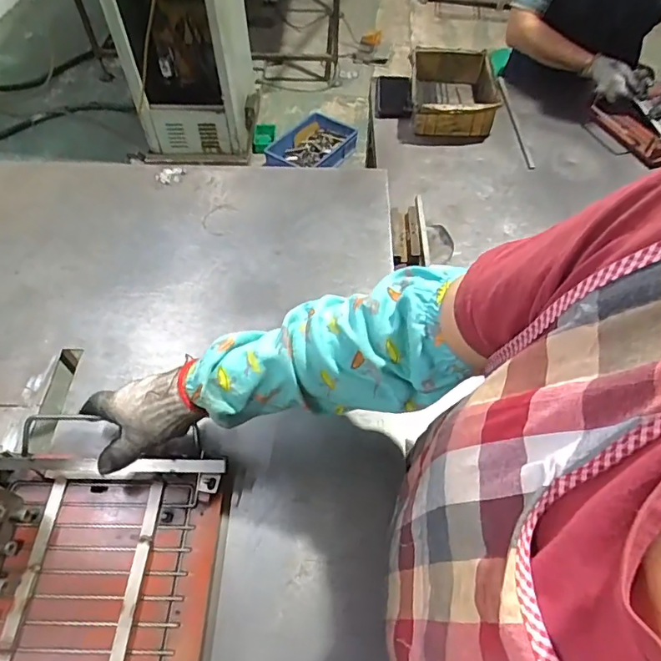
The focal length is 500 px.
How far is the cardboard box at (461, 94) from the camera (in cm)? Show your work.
Edge pixels: (456, 49), (456, 138)
Actual span ≈ 20.3 cm
Span in pixels = 138 - 49 = 89 px
Distance = focal length · actual span / span in pixels = 500 · 20.3 / 89 = 114.0 cm
